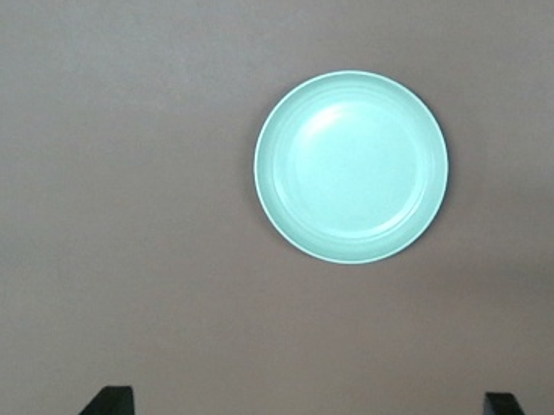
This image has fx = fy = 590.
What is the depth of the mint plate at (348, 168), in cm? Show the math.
Actual size ≈ 20.0 cm
Edges: (351, 70), (351, 263)
Size in pixels = 263 - 70 = 193 px
Depth = focal length × actual size / size in pixels = 590 × 20.0 / 193 = 61.1 cm
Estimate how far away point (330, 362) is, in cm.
66.8
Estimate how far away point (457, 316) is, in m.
0.654
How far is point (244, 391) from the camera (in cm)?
67.8
